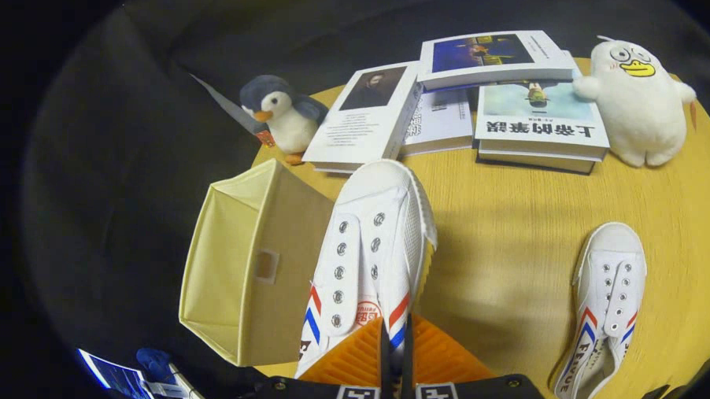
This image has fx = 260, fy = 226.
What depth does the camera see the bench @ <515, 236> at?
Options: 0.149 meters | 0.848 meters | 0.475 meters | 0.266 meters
0.266 meters
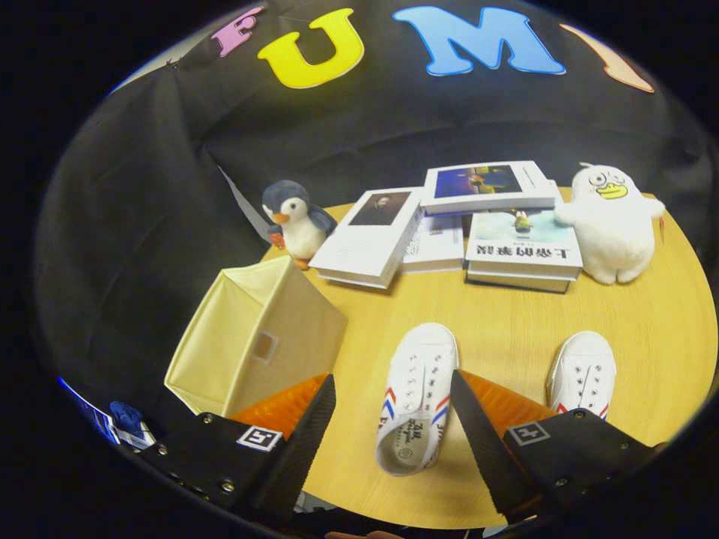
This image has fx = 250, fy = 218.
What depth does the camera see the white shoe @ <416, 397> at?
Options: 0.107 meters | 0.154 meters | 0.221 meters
0.221 meters
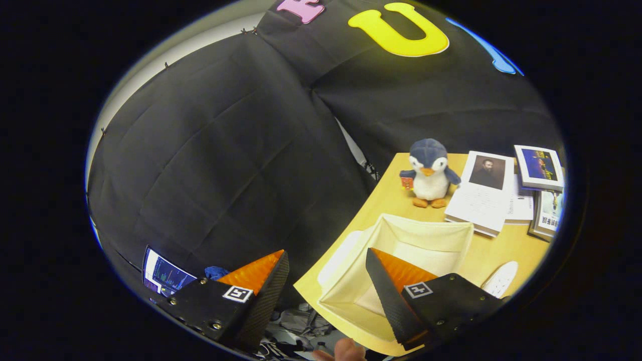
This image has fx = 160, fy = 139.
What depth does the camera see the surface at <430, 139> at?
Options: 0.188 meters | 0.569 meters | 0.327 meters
0.327 meters
